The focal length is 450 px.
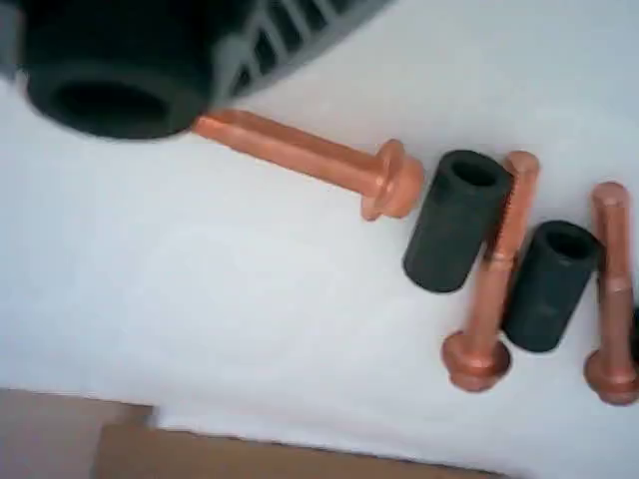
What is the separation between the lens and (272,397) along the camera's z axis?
0.19 meters

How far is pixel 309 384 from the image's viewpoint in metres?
0.20

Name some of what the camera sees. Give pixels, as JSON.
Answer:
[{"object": "held sleeve", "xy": [111, 81]}]
